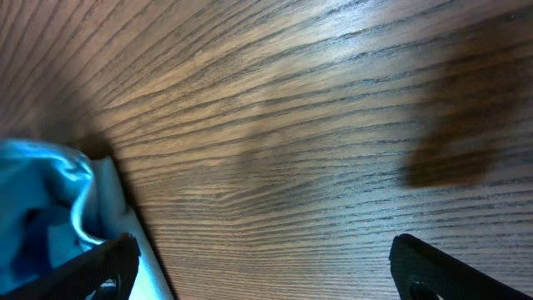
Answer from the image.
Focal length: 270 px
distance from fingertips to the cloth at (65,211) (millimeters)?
186

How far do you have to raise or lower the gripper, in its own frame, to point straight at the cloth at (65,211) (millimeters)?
56 down

